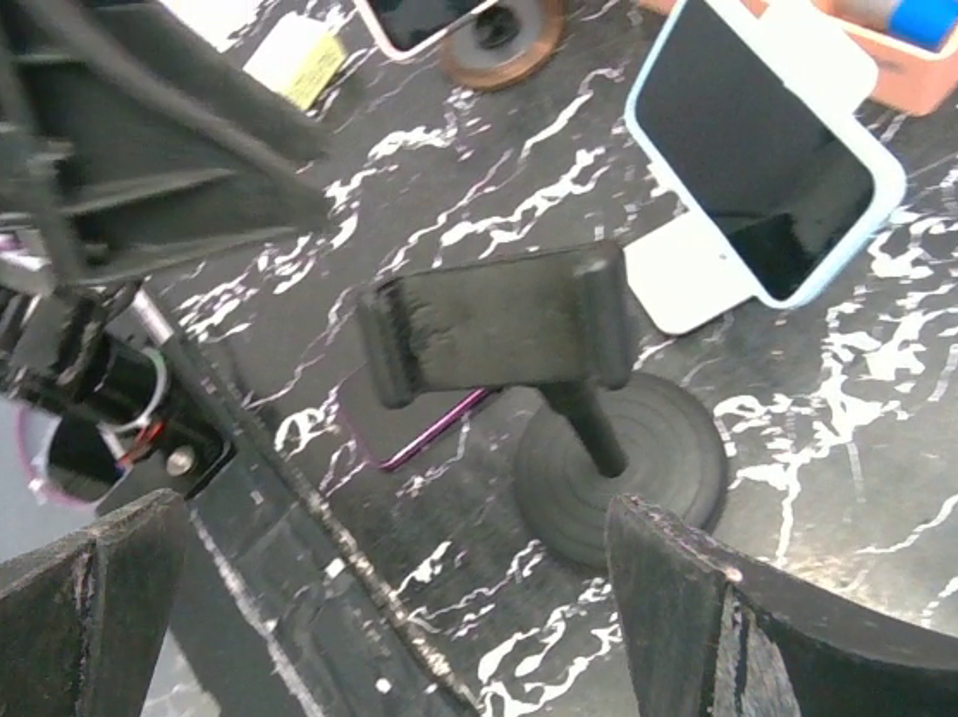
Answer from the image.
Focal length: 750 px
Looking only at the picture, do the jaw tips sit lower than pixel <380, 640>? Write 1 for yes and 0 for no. 0
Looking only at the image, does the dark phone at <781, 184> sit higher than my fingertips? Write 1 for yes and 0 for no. 1
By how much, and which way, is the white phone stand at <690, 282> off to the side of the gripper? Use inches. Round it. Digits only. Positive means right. 6
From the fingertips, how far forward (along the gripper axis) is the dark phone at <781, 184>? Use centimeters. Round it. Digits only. 20
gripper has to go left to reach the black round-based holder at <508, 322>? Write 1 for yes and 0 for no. 0
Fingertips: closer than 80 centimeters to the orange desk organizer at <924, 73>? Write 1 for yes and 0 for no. 1
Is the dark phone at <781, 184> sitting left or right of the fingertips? right
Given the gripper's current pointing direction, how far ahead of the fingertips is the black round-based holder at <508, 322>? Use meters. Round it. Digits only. 0.07
